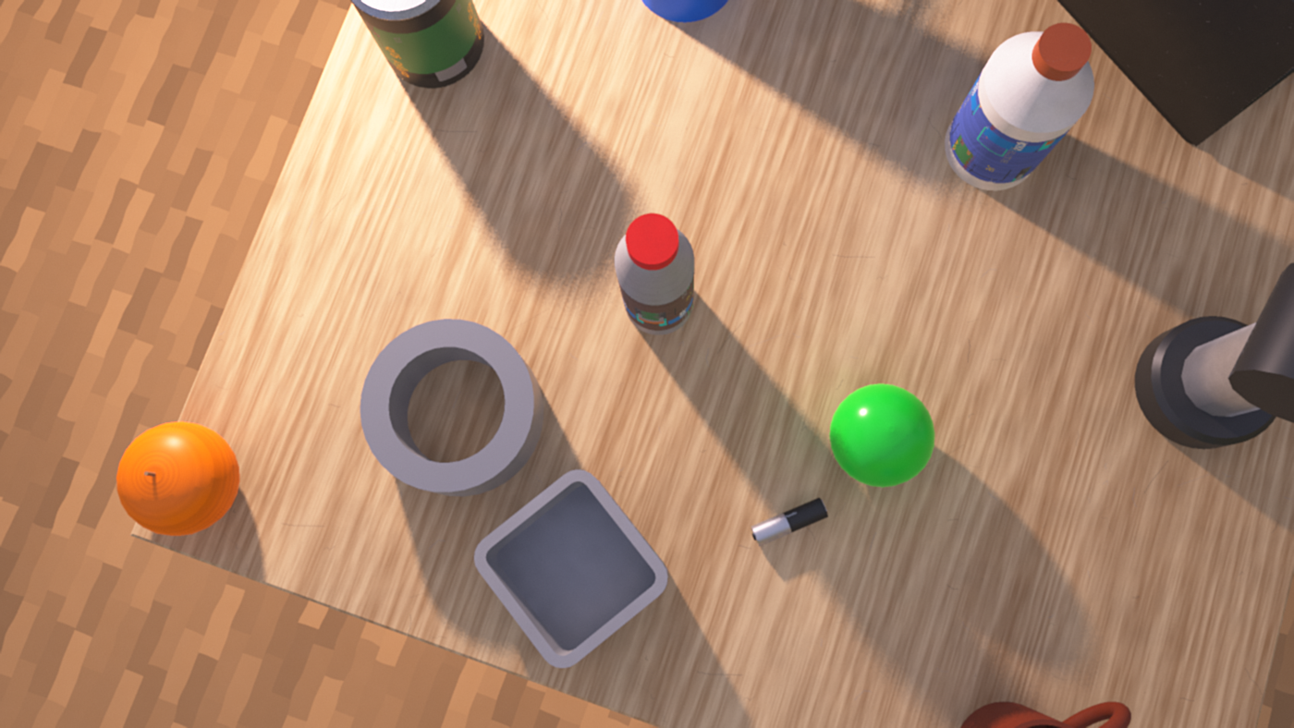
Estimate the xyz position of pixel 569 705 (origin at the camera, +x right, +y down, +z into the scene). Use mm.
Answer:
(-98, 435, 1378)

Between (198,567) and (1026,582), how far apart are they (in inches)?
43.71

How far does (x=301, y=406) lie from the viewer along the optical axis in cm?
75.3

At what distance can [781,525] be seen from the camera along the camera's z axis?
2.336 feet

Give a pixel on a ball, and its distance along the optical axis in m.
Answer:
[882, 435], 0.669 m

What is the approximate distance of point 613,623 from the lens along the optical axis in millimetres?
678

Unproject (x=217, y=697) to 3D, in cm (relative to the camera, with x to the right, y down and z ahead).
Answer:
(-55.4, 43.1, 139.6)

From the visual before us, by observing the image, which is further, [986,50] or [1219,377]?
[986,50]

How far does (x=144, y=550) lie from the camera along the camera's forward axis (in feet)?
4.703

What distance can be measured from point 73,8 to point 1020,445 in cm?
149.4

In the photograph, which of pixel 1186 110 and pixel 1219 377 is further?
pixel 1186 110

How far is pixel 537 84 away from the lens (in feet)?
2.588

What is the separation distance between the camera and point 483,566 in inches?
27.04

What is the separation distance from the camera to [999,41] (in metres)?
0.782

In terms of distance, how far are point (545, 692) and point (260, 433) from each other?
74.6cm

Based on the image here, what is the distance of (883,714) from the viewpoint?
2.305ft

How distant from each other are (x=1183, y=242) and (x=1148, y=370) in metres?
0.107

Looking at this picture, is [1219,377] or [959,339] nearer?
[1219,377]
